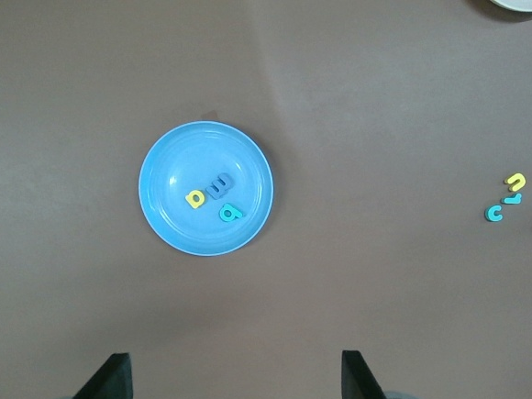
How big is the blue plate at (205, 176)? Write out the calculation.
Real size ≈ 19.7 cm
Opposite edges: (205, 121), (205, 255)
Size in pixels = 255 − 121 = 134 px
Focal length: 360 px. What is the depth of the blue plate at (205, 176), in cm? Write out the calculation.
Depth = focal length × real size ÷ size in pixels = 360 × 19.7 ÷ 134 = 52.9 cm
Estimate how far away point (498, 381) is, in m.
0.594
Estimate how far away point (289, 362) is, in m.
0.588
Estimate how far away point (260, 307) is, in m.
0.574
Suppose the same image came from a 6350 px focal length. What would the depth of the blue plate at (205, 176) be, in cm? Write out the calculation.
Depth = focal length × real size ÷ size in pixels = 6350 × 19.7 ÷ 134 = 933.5 cm
